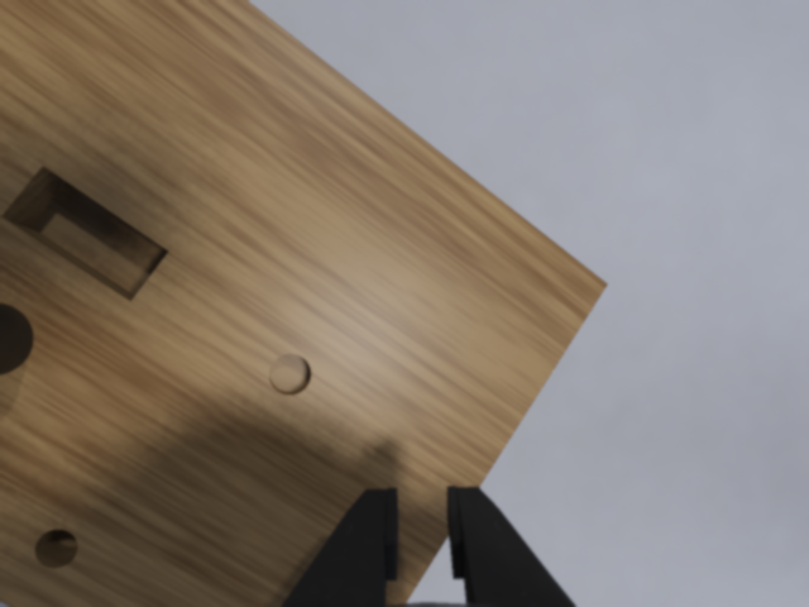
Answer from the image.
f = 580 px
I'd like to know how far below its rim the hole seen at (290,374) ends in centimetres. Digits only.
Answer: 0.9
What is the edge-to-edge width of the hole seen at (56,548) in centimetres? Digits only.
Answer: 1.1
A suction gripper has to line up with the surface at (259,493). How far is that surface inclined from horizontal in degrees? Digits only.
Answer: 0
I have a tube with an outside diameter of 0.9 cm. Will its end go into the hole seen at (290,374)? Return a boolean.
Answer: true
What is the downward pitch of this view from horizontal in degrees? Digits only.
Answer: 78
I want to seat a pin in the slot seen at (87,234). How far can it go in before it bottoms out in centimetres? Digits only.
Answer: 2.0
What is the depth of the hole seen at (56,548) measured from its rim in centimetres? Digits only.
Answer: 1.6
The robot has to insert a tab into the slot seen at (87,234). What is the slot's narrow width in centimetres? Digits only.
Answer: 1.9
